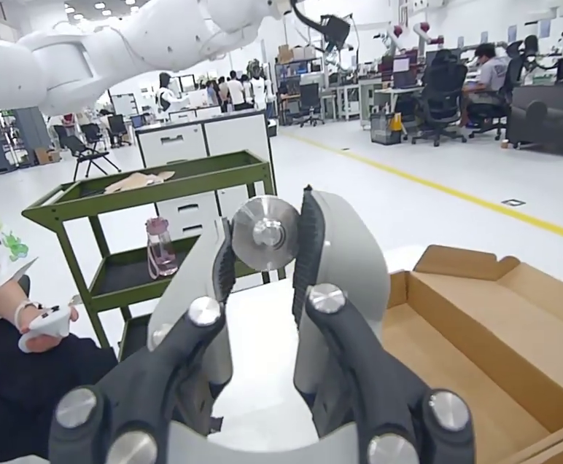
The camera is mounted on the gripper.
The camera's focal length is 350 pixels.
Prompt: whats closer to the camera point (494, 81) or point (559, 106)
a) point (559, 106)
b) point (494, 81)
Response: a

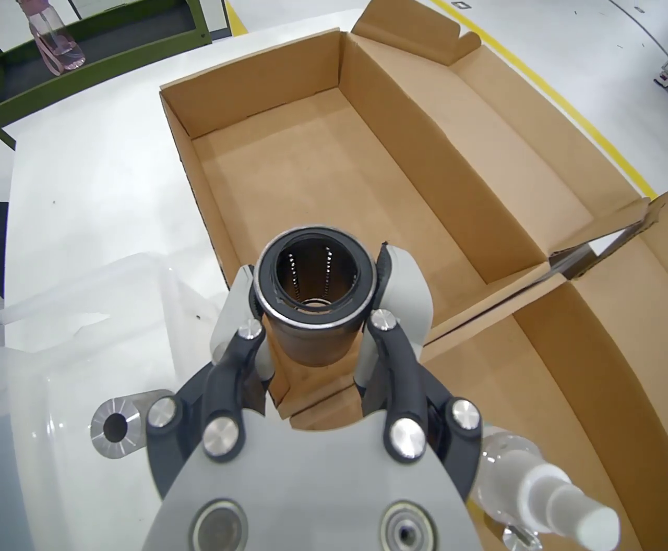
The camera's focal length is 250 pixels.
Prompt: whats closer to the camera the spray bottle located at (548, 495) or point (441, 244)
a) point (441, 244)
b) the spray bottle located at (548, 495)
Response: b

